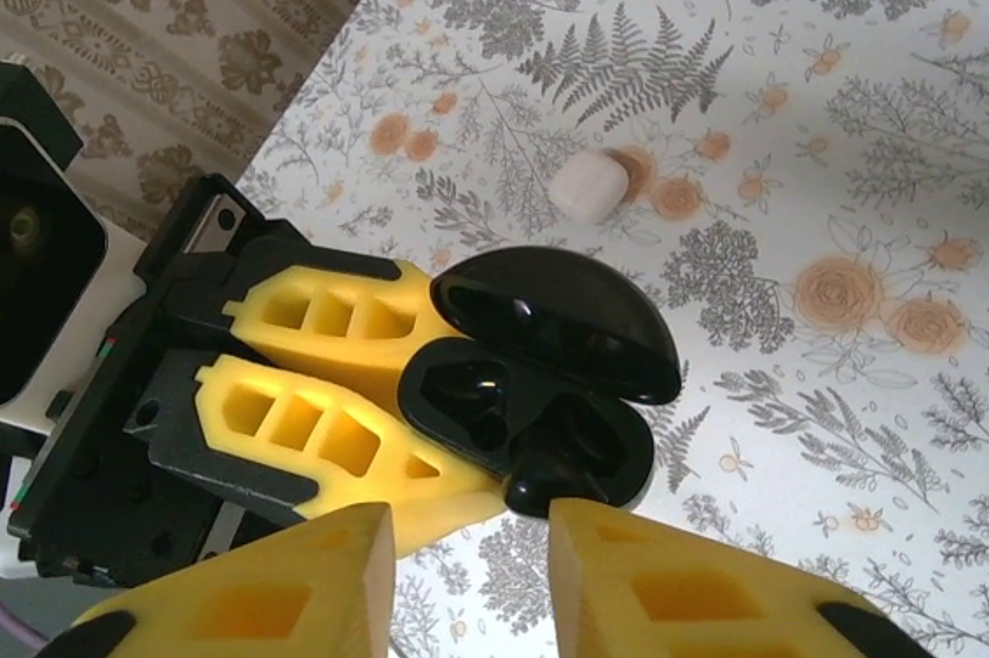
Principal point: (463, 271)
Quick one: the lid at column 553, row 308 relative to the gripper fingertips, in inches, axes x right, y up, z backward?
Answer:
[0.5, 1.2, -0.8]
